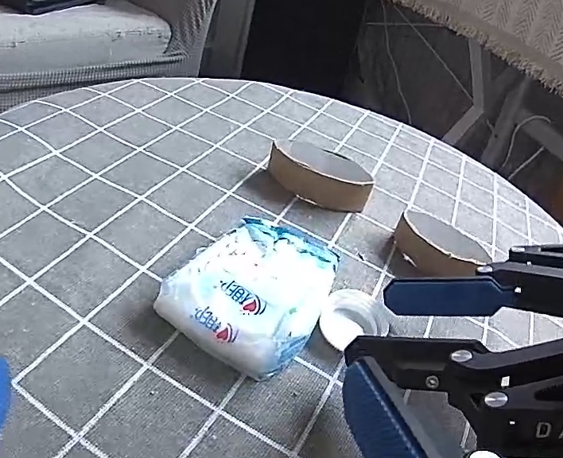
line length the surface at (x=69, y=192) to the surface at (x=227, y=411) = 14.5 centimeters
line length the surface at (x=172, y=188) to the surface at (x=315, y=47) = 152.3 centimeters
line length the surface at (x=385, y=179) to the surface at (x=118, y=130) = 18.6 centimeters
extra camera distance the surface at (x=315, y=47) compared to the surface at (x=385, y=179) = 130.5 centimeters
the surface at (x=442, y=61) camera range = 146.2 centimeters
